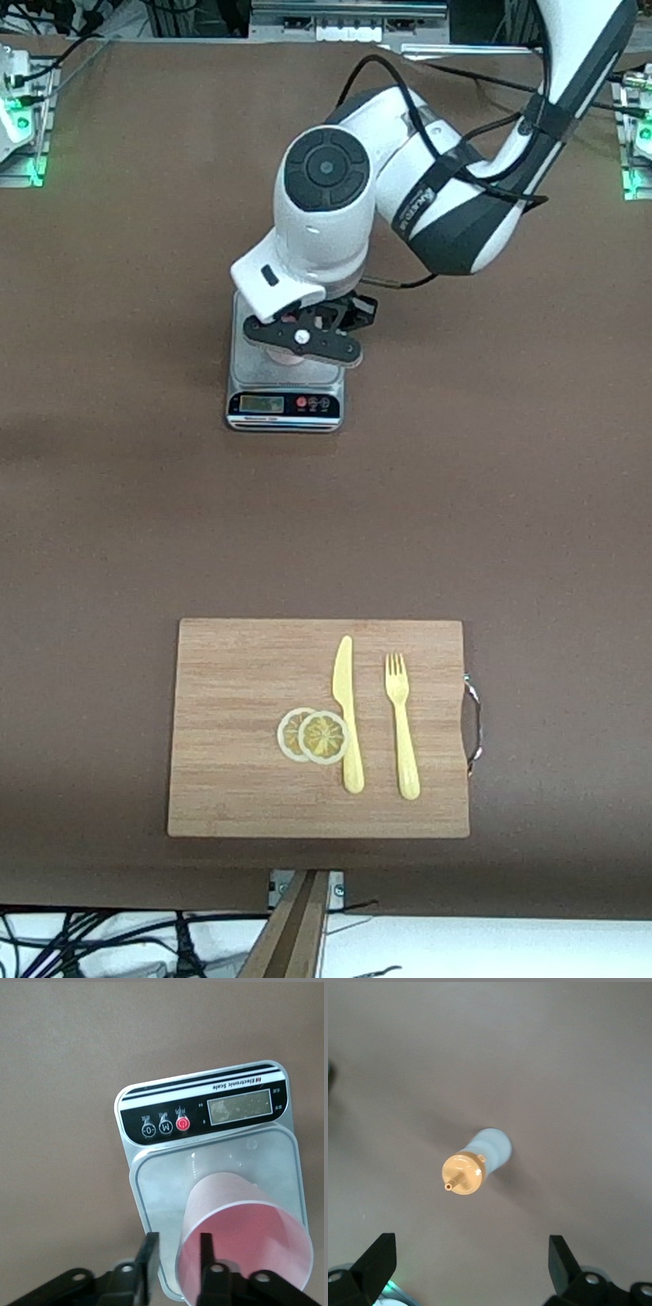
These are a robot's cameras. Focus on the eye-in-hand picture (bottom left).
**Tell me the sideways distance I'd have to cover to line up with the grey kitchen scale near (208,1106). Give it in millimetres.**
right 21 mm

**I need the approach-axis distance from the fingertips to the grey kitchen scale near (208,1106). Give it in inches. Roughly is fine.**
3 in

